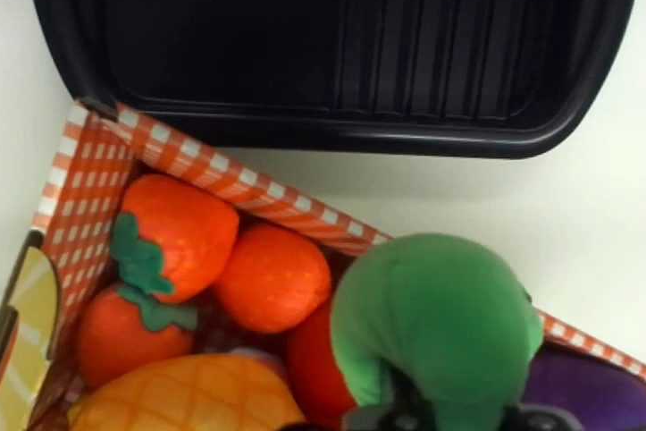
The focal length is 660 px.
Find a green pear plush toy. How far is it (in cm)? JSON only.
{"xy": [435, 319], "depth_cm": 15.1}
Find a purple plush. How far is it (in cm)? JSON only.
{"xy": [578, 384], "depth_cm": 25.0}
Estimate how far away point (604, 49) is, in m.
0.30
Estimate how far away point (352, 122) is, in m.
0.30
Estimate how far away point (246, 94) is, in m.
0.31
